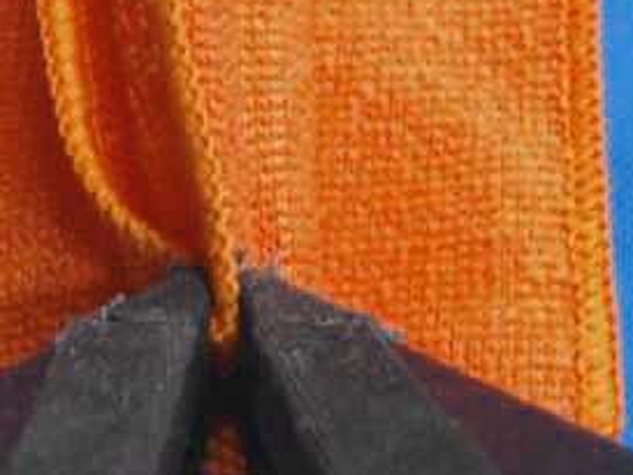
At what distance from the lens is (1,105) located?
7.04 inches

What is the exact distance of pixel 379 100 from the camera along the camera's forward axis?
18.6cm

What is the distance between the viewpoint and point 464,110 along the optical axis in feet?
0.613

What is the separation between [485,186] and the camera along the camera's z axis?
0.185m

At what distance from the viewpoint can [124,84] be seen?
17.1 cm

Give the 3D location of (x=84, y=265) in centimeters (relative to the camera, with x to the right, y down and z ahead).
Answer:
(-2.7, 0.3, 17.3)

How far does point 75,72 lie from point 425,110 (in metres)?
0.044

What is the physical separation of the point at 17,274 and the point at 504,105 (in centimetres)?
6.4

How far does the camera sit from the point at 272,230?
178mm

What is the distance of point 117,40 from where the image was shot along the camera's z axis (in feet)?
0.565

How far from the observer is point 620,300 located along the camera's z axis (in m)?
0.198

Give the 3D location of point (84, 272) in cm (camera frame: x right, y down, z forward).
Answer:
(-2.7, 0.4, 17.3)

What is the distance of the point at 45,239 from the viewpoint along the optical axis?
174 millimetres

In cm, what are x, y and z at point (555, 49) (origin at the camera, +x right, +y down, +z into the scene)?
(3.0, -2.4, 19.1)
